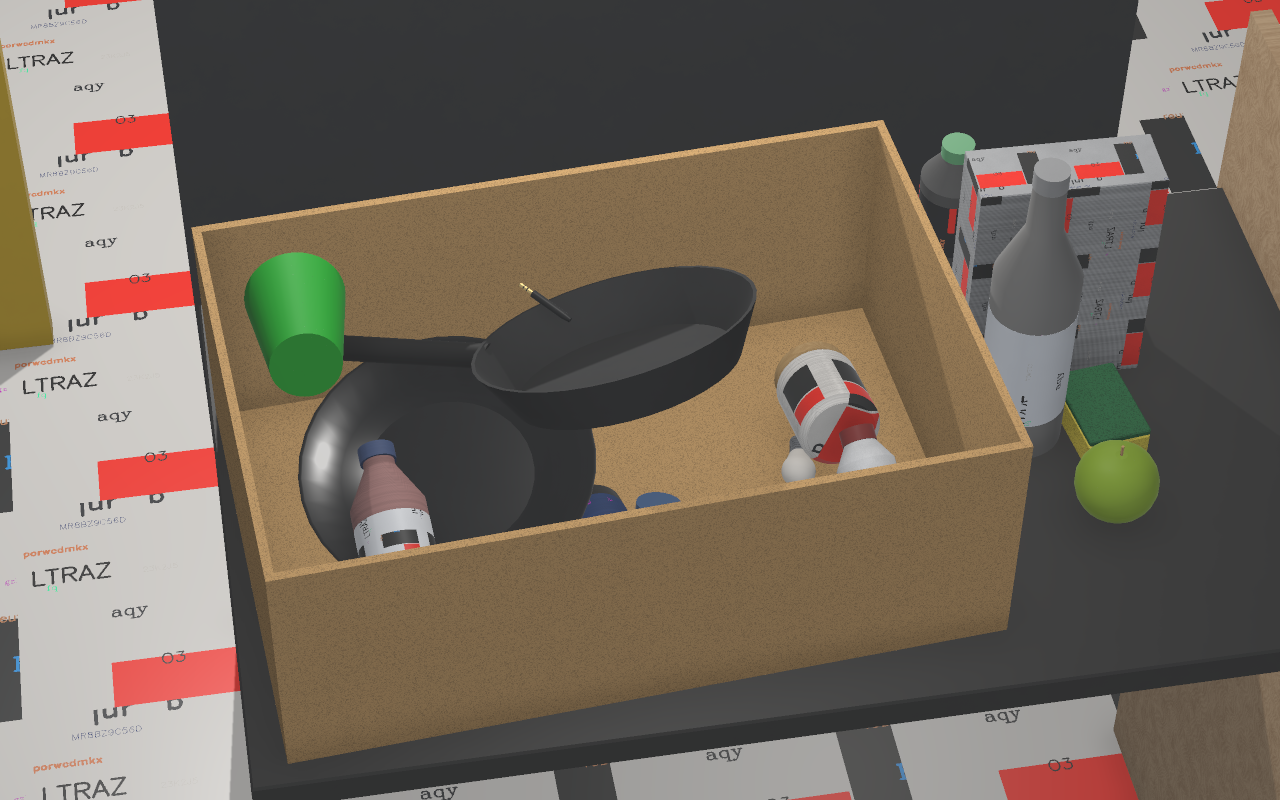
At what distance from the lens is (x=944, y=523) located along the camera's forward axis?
7.840ft

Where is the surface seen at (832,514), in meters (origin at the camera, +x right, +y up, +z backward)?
(0.149, -0.089, -2.349)

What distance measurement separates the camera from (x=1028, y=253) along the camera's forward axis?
2497 millimetres

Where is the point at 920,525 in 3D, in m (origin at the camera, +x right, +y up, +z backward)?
(0.221, -0.099, -2.384)

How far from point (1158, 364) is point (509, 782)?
1.058m

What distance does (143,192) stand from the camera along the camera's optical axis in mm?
4146

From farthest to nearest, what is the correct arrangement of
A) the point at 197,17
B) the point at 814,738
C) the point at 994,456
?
the point at 814,738 → the point at 197,17 → the point at 994,456

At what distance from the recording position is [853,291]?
2751 mm

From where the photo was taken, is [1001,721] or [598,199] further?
[1001,721]

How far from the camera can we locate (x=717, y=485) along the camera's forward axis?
2614 mm

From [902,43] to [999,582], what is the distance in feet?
2.784

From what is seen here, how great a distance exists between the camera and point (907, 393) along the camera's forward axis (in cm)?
266.3

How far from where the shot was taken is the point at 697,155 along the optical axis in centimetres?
258.8

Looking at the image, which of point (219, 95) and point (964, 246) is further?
point (219, 95)

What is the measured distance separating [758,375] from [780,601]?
350 mm

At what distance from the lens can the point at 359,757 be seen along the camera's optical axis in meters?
2.409

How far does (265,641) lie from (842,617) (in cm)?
46.5
